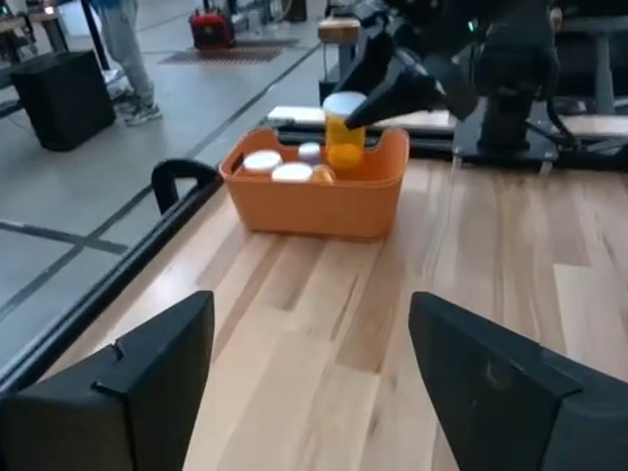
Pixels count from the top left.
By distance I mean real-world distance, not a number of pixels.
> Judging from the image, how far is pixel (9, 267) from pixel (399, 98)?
Roughly 210.6cm in a straight line.
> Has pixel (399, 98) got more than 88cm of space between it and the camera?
no
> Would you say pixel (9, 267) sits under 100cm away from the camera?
no
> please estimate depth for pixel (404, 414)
It's roughly 30.4cm from the lens.
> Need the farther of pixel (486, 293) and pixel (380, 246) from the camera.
Pixel (380, 246) sits farther back.
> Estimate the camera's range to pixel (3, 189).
I'd estimate 249.3cm.
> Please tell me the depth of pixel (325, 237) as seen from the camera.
Approximately 47.9cm.
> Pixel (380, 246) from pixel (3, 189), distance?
They're about 287.7cm apart.
